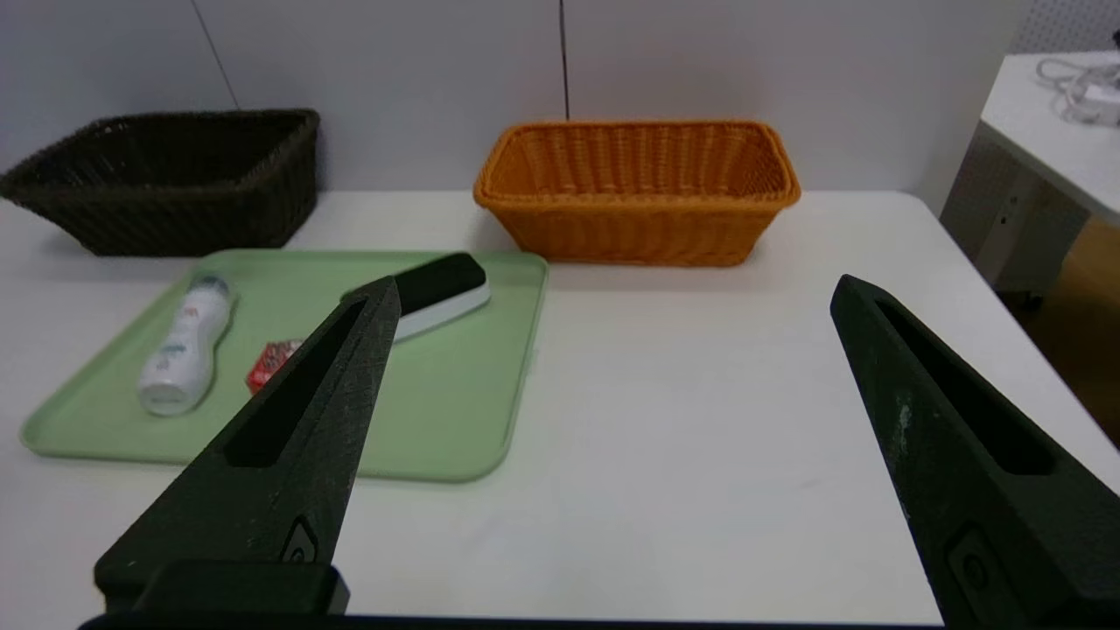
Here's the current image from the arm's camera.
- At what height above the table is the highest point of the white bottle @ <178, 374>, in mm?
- ~40 mm.
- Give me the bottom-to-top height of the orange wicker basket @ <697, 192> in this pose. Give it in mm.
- ~84 mm.
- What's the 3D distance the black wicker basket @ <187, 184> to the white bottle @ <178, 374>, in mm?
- ~424 mm.
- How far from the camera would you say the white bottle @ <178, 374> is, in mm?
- ~421 mm.
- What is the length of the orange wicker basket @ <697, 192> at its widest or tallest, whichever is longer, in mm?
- ~281 mm.
